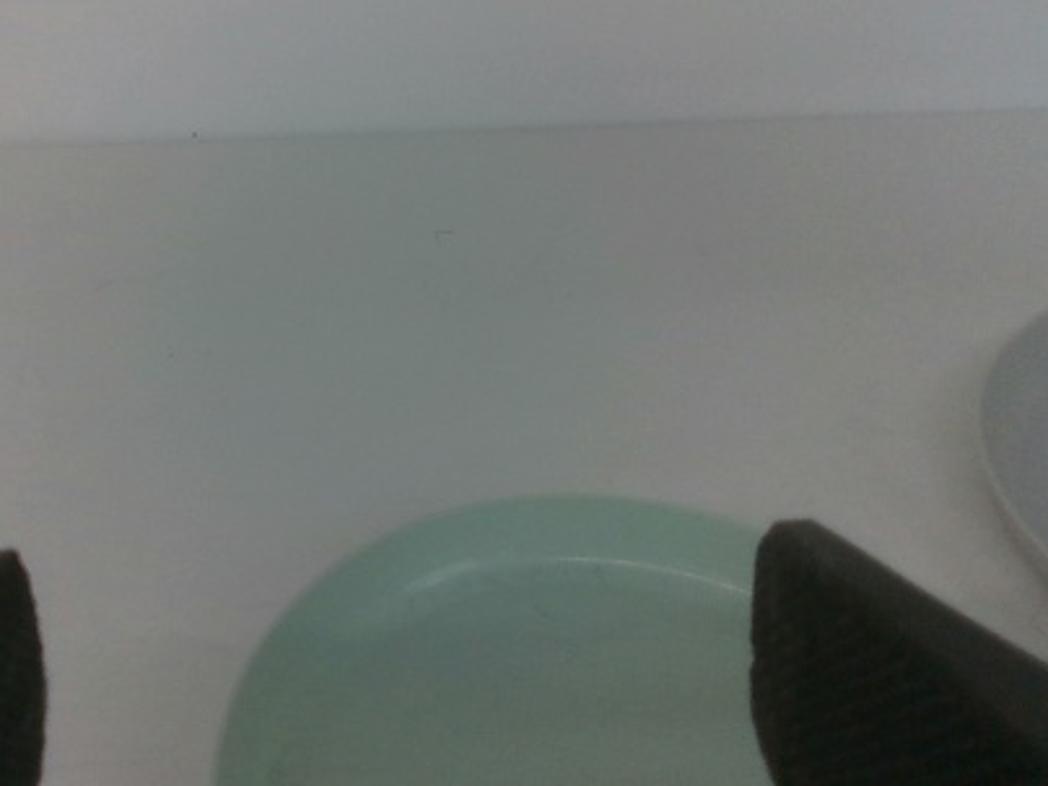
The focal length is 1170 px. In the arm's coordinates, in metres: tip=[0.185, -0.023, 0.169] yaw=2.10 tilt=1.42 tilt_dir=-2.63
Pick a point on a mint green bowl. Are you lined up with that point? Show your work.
Mint green bowl: pixel (512, 647)
Going straight down, the gripper lands: below the image
Offset right in the image ≈ 0.042 m
Offset up in the image ≈ 0.139 m
Image right, in the arm's axes = (cos(yaw), sin(yaw)) = (cos(2.10), sin(2.10)) = (-0.505, 0.863)
Image up, in the arm's axes = (-sin(yaw), cos(yaw)) = (-0.863, -0.505)
Move = offset right × image right + offset up × image up = 0.042 × (-0.505, 0.863) + 0.139 × (-0.863, -0.505) = (-0.141, -0.034) m
Goal = tip + move = (0.185, -0.023) + (-0.141, -0.034) = (0.044, -0.057) m
Distance to move = √((-0.141)² + (-0.034)²) = 0.145 m
Lined up (within 0.02 m)? 0.145 ≥ 0.02, so no
